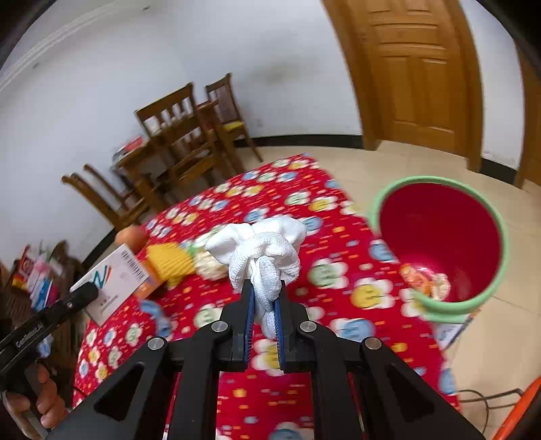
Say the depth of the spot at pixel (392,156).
129.8 cm
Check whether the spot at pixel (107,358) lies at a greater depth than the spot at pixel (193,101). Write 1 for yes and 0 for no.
0
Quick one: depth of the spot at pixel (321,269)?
22.3 cm
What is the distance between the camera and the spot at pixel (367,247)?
21.9 cm
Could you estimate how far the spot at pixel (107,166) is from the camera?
178.2 cm
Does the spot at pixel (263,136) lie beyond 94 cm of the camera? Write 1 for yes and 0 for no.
1
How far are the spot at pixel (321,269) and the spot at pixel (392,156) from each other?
152.8 cm
